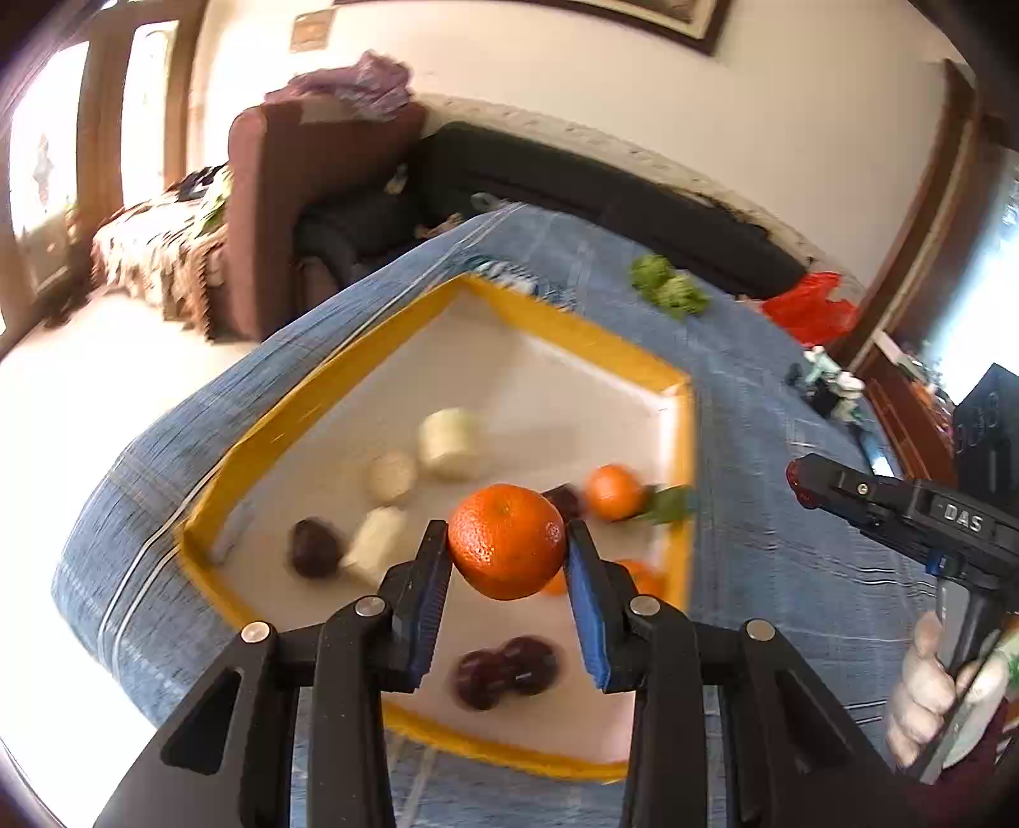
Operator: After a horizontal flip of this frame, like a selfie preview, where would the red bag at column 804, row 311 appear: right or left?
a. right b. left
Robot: b
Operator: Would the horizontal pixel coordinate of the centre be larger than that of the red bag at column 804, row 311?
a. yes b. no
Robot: b
